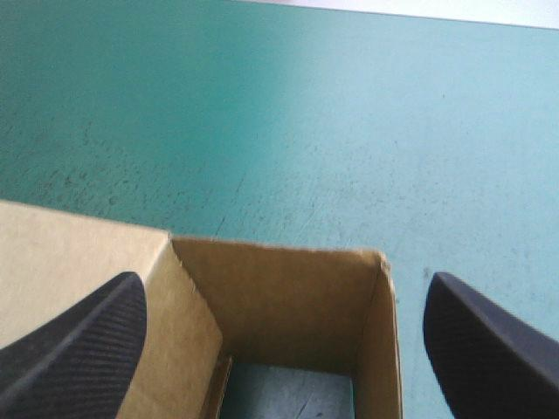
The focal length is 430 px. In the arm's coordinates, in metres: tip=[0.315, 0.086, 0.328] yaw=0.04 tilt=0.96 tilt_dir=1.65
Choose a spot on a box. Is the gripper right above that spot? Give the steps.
Box: pixel (230, 301)
Going straight down, the gripper lands at: (293, 418)
Error right in the image ~ -0.038 m
Error up in the image ~ 0.053 m
Image right, in the arm's axes = (cos(yaw), sin(yaw)) = (cos(0.04), sin(0.04)) = (0.999, 0.040)
Image up, in the arm's axes = (-sin(yaw), cos(yaw)) = (-0.040, 0.999)
Move = error right * image right + error up * image up = -0.038 * (0.999, 0.040) + 0.053 * (-0.040, 0.999) = (-0.040, 0.051) m
Target = tip + move = (0.315, 0.086) + (-0.040, 0.051) = (0.275, 0.137) m
Distance to move = sqrt((-0.040)**2 + 0.051**2) = 0.065 m
Lined up (within 0.02 m)? 0.065 >= 0.02, so no
